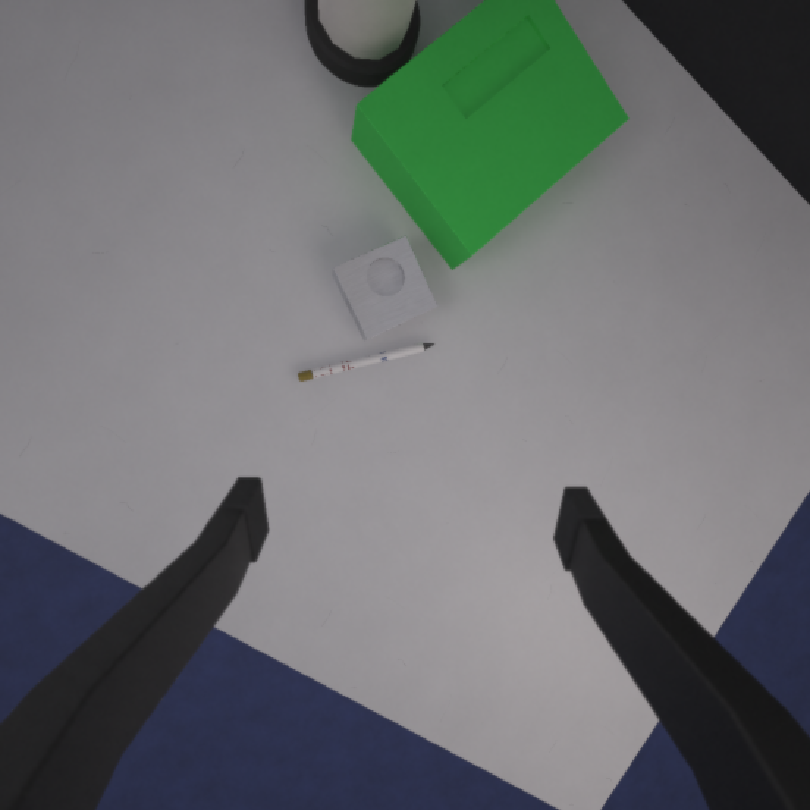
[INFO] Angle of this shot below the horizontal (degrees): 78°
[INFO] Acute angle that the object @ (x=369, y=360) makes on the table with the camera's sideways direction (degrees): 14°
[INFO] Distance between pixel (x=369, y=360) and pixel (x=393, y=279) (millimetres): 70 mm
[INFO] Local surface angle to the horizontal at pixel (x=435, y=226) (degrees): 90°
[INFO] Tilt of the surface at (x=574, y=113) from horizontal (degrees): 0°
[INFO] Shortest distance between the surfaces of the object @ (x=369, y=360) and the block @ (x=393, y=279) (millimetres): 13 mm
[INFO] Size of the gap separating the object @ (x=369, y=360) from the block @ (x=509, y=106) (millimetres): 67 mm
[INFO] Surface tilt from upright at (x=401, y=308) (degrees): 90°
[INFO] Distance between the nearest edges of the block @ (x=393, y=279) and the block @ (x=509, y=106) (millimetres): 22 mm
